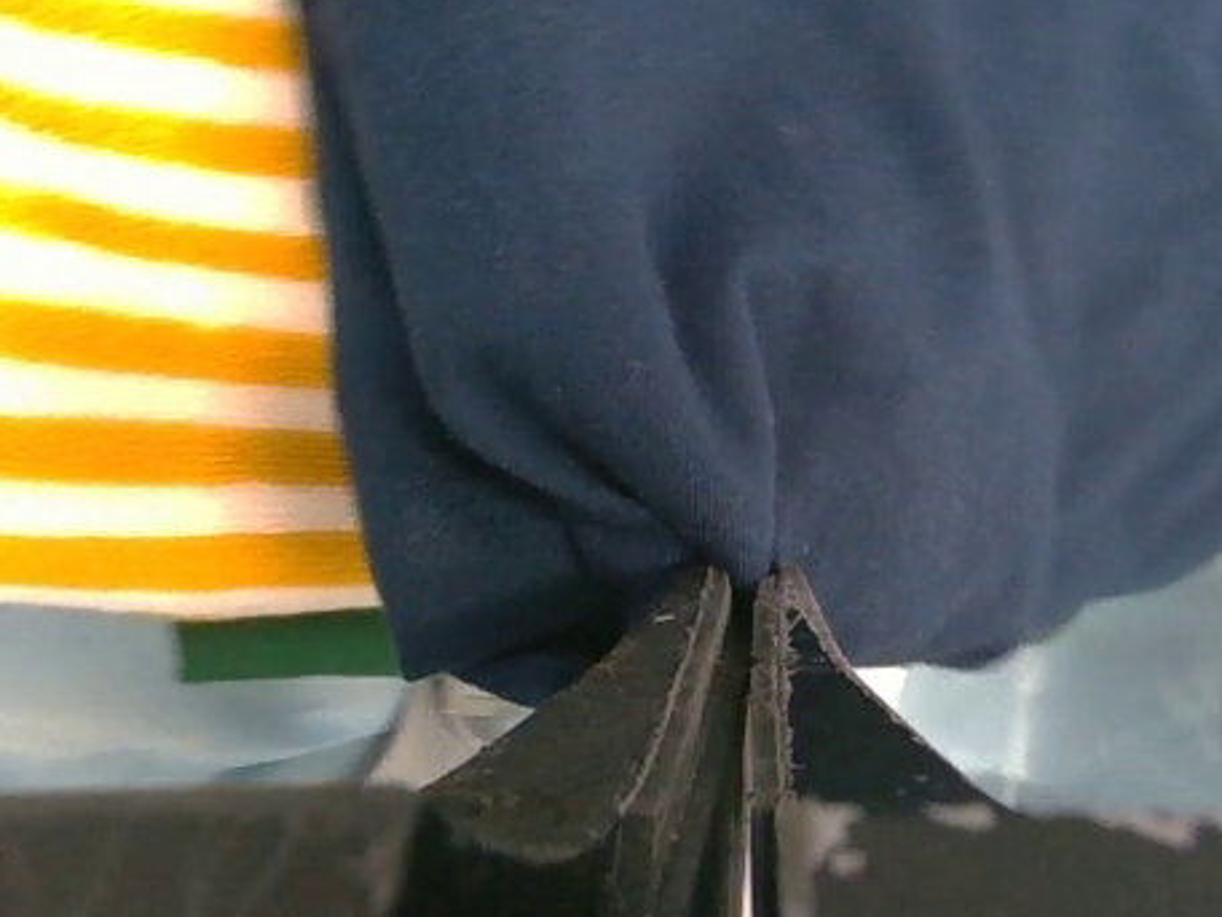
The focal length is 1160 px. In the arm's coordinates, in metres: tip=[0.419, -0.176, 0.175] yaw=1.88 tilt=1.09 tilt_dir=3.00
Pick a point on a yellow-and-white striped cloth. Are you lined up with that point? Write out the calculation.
Yellow-and-white striped cloth: pixel (113, 328)
Spot straight below the gripper: (679, 573)
Gap right in the image ≈ -0.062 m
Gap up in the image ≈ 0.033 m
Image right, in the arm's axes = (cos(yaw), sin(yaw)) = (cos(1.88), sin(1.88)) = (-0.304, 0.953)
Image up, in the arm's axes = (-sin(yaw), cos(yaw)) = (-0.953, -0.304)
Move = gap right * image right + gap up * image up = -0.062 * (-0.304, 0.953) + 0.033 * (-0.953, -0.304) = (-0.013, -0.069) m
Target = tip + move = (0.419, -0.176) + (-0.013, -0.069) = (0.406, -0.245) m
Distance to move = sqrt((-0.013)^2 + (-0.069)^2) = 0.070 m
Lined up (within 0.02 m)? 0.070 >= 0.02, so no
